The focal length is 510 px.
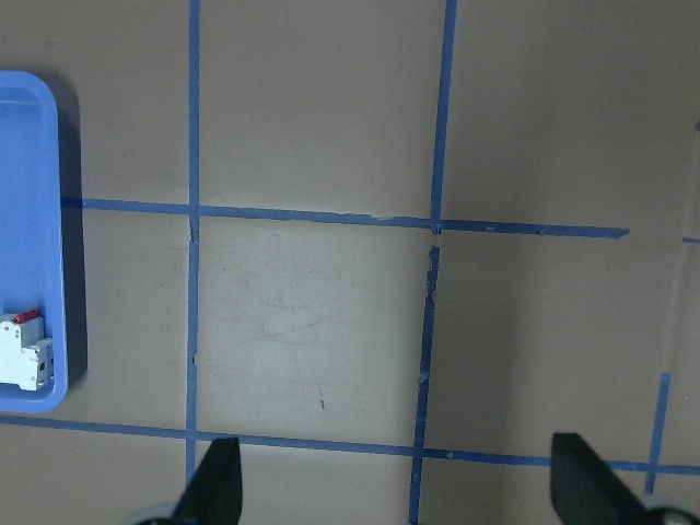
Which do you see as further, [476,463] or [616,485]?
[476,463]

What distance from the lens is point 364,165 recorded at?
494mm

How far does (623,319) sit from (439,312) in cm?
18.2

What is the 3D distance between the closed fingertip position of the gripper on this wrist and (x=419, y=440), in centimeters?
39.5

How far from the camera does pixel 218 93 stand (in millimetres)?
491

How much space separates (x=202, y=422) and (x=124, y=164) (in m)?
0.279

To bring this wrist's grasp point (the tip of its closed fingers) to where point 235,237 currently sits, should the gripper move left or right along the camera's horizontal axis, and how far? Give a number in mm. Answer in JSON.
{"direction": "left", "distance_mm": 130}

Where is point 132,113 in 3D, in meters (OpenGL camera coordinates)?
(-0.216, 0.149, -0.498)

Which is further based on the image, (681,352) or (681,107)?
(681,352)

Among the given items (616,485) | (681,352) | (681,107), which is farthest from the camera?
(681,352)

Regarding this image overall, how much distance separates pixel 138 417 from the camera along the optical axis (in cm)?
54.2

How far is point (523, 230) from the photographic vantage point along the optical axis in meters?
0.495

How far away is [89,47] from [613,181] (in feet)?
1.710

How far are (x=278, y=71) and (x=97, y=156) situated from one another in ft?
0.655

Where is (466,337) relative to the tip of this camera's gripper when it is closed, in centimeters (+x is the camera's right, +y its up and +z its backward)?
(10.2, -1.6, -35.2)

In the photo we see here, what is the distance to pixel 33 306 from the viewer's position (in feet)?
1.731

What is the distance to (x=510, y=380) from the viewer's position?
51.7 centimetres

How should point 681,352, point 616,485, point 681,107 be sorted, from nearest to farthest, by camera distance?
point 616,485 → point 681,107 → point 681,352

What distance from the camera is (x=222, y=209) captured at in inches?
19.95

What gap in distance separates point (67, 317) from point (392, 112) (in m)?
0.393

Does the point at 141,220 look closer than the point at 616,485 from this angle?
No

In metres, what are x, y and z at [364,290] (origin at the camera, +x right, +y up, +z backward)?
(0.012, -0.026, -0.511)

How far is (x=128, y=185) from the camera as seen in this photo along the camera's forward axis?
508 millimetres

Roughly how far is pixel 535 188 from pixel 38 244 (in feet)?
1.643

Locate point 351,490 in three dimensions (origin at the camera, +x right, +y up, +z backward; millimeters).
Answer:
(-2, -242, -542)

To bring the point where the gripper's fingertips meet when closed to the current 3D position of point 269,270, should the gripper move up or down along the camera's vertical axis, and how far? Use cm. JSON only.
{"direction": "up", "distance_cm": 5.1}

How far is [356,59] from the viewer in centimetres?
48.0
